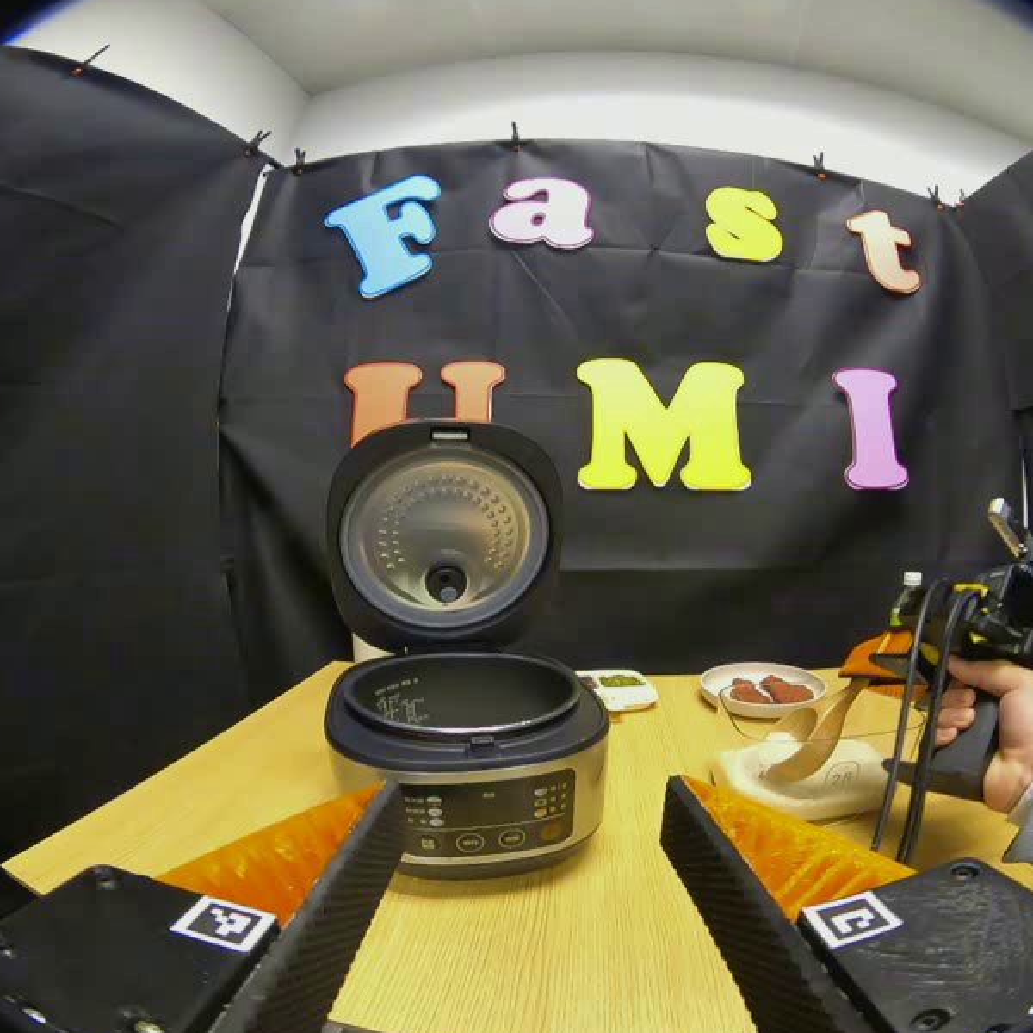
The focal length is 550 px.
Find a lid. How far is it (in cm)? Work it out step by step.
Pixel: (448, 482)
Opposite edges: (329, 535), (556, 535)
Apparent span = 556 - 329 = 227 px
True span: about 21.3 cm
Distance from the camera = focal length * true span / apparent span = 550 * 21.3 / 227 = 51.6 cm
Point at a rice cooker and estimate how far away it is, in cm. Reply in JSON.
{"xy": [432, 594], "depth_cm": 52.1}
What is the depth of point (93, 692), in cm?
65.1
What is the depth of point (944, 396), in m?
0.965
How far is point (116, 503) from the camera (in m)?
0.717
